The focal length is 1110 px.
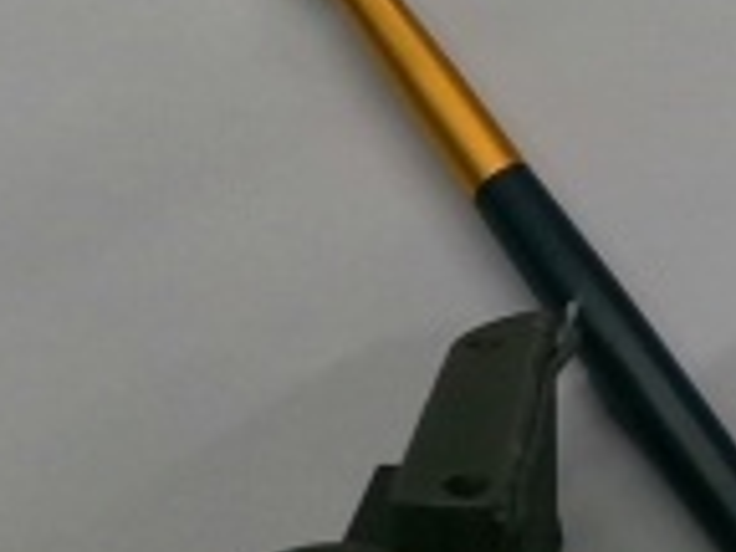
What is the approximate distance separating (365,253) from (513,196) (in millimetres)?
18

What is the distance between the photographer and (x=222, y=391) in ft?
0.40

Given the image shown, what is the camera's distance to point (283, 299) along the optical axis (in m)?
0.12

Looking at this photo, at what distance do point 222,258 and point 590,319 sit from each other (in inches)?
1.65

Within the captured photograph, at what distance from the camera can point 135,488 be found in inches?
4.64

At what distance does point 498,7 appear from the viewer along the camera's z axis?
0.460ft

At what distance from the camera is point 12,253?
0.13 metres

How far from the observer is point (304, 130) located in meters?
0.14

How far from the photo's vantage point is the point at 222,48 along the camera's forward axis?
5.66 inches

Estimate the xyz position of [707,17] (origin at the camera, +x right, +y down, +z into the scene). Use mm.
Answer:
(42, -32, 134)

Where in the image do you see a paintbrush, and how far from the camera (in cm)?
(431, 79), 12.9 cm

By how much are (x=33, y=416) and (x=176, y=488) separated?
0.058 feet

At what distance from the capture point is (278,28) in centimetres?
14.4

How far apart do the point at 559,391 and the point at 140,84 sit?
0.210ft

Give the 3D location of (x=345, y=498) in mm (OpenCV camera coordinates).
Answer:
(-2, 22, 113)
